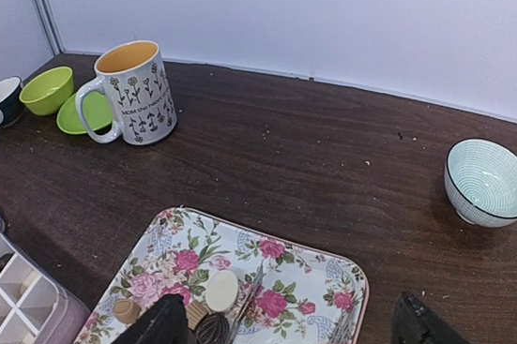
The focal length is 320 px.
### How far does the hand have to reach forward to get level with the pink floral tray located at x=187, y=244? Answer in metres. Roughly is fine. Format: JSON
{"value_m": 0.17}

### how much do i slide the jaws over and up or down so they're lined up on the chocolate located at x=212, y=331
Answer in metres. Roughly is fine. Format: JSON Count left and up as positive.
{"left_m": 0.06, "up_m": -0.14}

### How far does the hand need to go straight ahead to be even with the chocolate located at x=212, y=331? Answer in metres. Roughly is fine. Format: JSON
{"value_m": 0.08}

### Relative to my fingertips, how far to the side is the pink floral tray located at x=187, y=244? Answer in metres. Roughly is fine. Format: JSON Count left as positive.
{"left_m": 0.10}

